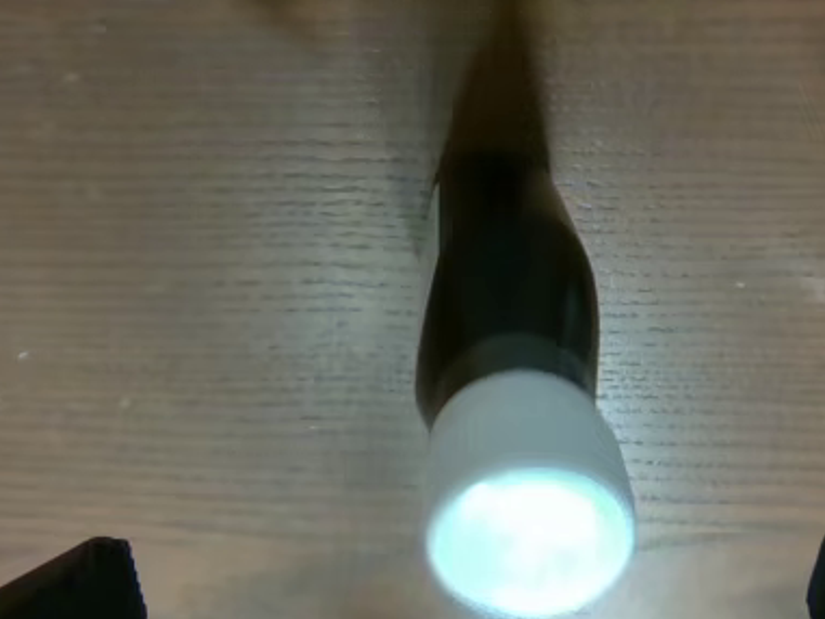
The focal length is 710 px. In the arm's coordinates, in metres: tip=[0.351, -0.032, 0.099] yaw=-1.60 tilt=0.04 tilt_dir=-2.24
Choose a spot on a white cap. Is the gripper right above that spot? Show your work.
White cap: pixel (531, 514)
Going straight down, the gripper lands at: (451, 563)
Gap right in the image ≈ 0.011 m
Gap up in the image ≈ 0.009 m
Image right, in the arm's axes = (cos(yaw), sin(yaw)) = (cos(-1.60), sin(-1.60)) = (-0.029, -1.000)
Image up, in the arm's axes = (-sin(yaw), cos(yaw)) = (1.000, -0.029)
Move = gap right × image right + gap up × image up = 0.011 × (-0.029, -1.000) + 0.009 × (1.000, -0.029) = (0.009, -0.011) m
Goal = tip + move = (0.351, -0.032) + (0.009, -0.011) = (0.360, -0.043) m
Length of the move = √(0.009² + (-0.011)²) = 0.014 m
Lined up (within 0.02 m)? 0.014 < 0.02, so yes
